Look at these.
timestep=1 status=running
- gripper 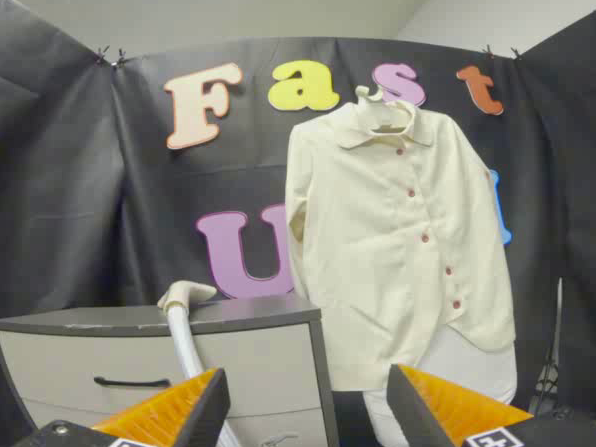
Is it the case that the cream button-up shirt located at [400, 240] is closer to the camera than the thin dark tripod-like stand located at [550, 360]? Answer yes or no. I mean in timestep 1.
yes
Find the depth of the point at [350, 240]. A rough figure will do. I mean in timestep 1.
~545 millimetres
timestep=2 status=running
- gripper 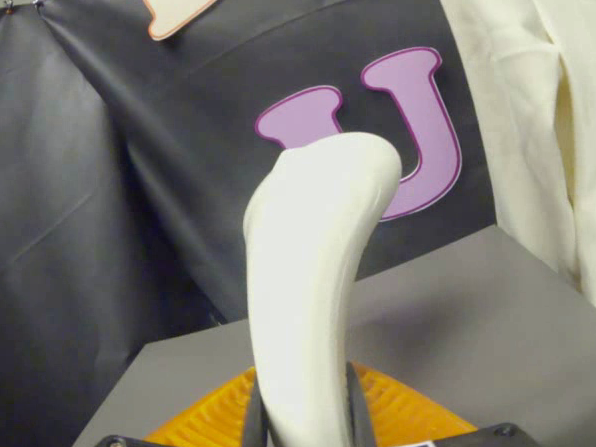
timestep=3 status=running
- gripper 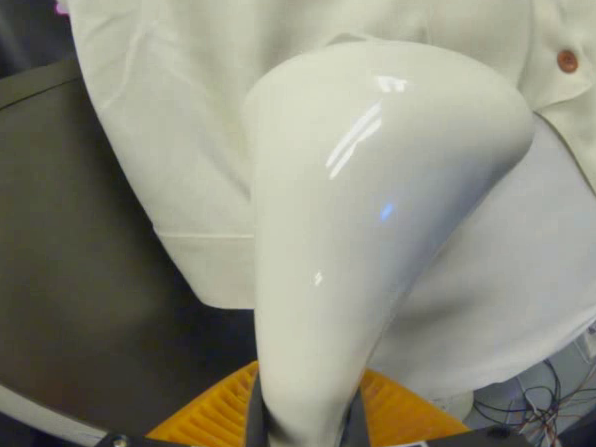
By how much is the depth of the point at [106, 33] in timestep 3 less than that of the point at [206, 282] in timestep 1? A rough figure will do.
745 millimetres
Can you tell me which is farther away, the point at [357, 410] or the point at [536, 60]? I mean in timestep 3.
the point at [536, 60]
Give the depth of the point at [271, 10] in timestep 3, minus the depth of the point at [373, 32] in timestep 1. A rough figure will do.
-2134 millimetres
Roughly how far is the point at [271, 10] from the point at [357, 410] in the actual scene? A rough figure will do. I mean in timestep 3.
~187 millimetres
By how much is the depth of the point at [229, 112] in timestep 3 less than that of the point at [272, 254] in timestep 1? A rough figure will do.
754 millimetres
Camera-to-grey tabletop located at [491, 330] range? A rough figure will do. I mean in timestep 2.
~201 millimetres
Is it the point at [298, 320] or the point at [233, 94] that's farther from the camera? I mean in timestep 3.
the point at [233, 94]
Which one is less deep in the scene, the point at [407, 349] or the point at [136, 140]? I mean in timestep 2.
the point at [407, 349]
